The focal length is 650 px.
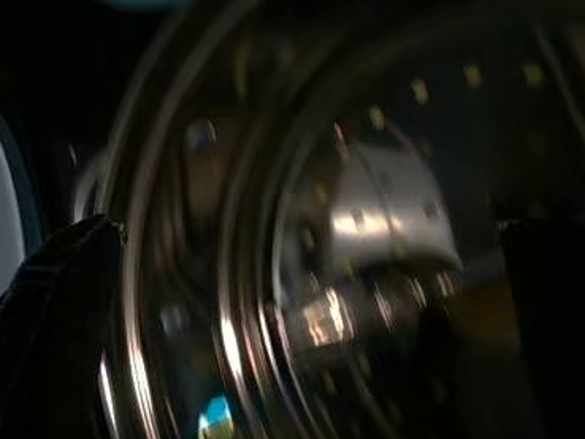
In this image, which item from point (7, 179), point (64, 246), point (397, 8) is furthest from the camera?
point (7, 179)

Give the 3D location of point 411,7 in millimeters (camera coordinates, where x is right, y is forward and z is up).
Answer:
(28, 151, 51)

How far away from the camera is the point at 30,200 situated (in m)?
0.312

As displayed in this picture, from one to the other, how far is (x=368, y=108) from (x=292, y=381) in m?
0.087

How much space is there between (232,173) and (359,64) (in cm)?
5.5

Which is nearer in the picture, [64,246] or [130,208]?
[64,246]

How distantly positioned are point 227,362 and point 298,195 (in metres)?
0.058

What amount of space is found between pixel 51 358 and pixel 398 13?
0.116m

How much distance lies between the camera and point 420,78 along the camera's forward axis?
16.1 cm

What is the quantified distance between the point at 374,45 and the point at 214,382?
113mm

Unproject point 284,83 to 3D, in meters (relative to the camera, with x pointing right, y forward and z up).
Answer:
(-0.002, 0.177, 0.038)

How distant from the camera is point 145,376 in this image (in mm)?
200

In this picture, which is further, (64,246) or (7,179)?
(7,179)

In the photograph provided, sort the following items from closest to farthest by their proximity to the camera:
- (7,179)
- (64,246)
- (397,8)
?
(64,246) < (397,8) < (7,179)

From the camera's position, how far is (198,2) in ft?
0.552

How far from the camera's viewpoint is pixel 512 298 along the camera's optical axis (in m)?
0.111

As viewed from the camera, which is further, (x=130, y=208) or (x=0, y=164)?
(x=0, y=164)

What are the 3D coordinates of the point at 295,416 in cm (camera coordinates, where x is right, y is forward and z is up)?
(0.1, 20.0, -5.9)

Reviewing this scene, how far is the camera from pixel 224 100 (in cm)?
18.7

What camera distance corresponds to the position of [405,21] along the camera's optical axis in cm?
15.5

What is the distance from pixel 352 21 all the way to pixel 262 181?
2.23 inches

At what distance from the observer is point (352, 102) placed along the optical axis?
0.174 meters

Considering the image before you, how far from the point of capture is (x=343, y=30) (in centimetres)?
16.2
